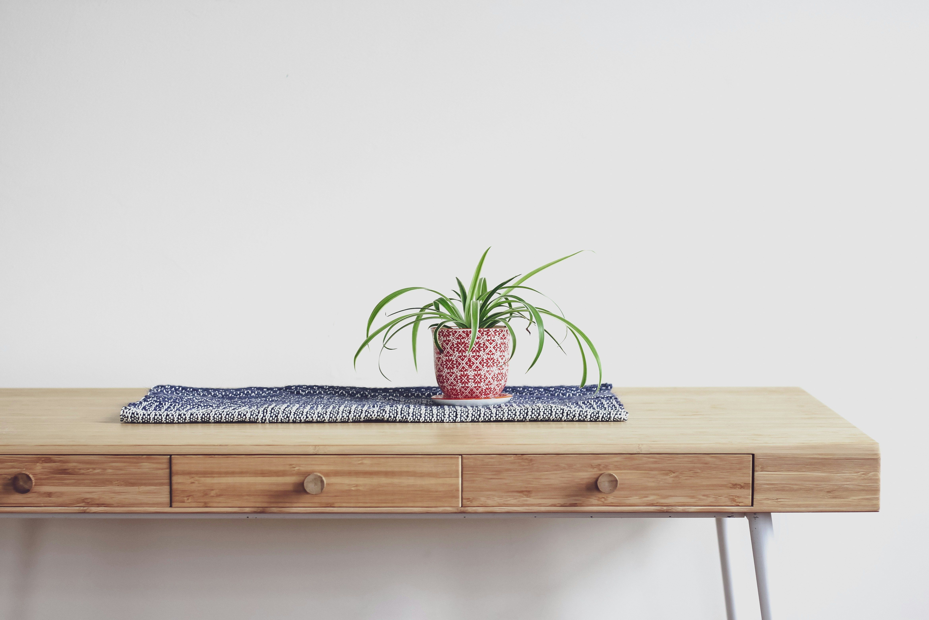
Please give distance of the blue and white woven textile at (369, 405) from the green plant leaf at (545, 267). [cm]
=> 34
What width must the gripper clear to close on the red and white patterned pot at (472, 362)? [cm]
=> 12
Say which is physically larger, the blue and white woven textile at (369, 405) or the desk drawer at (618, 485).
=> blue and white woven textile
real length of the white saucer under pot at (471, 401)? [cm]
=> 12
